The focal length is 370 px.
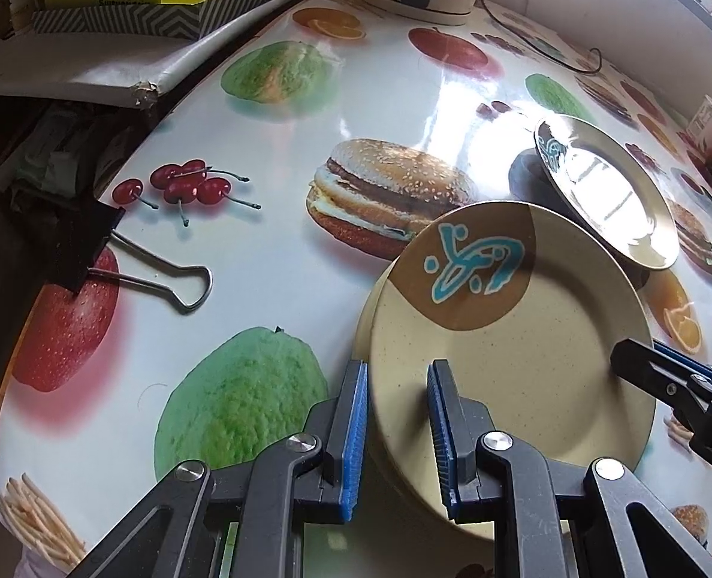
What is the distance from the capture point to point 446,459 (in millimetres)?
74

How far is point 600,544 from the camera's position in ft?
0.15

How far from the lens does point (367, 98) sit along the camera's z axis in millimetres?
229

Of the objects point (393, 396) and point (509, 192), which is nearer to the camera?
point (393, 396)

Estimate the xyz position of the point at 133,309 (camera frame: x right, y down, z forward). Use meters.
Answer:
(-0.099, 0.010, 0.142)

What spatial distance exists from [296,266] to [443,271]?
65 millimetres

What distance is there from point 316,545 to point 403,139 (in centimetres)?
22.0

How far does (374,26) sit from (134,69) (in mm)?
225

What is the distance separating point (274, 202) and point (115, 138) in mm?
479

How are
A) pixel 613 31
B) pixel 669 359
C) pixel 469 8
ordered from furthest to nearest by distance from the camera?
pixel 613 31
pixel 469 8
pixel 669 359

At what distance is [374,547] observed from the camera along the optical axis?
0.380 ft

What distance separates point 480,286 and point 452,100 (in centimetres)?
17.5

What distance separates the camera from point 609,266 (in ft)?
0.51

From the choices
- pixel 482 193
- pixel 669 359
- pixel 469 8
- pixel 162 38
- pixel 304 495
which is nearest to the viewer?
pixel 304 495

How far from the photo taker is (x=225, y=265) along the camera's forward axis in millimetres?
159

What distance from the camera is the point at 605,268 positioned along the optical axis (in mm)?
155

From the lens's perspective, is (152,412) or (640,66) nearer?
(152,412)

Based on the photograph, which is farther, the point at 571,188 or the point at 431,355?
the point at 571,188

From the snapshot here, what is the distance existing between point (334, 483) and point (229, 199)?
0.15m

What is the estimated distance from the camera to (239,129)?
19.8 cm

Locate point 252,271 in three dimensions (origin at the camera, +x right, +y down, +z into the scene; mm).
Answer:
(-46, -8, 160)

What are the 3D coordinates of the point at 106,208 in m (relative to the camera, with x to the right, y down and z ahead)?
(-0.134, -0.041, 0.160)

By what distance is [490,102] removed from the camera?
258 mm
